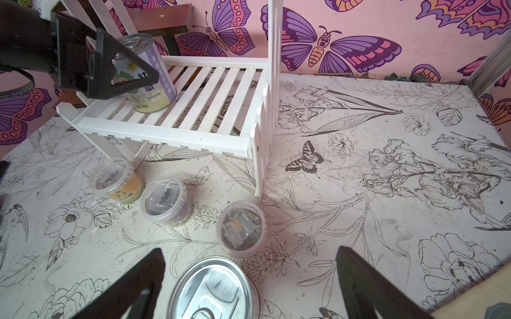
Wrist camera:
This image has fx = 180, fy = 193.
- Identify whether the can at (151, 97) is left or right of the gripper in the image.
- Left.
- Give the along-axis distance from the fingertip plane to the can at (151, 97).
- 22.1 cm.
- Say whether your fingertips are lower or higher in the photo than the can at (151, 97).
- Lower.
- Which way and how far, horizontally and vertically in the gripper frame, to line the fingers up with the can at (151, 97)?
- Left: 15.5 cm; up: 4.0 cm.
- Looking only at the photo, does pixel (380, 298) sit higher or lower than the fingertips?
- Lower.
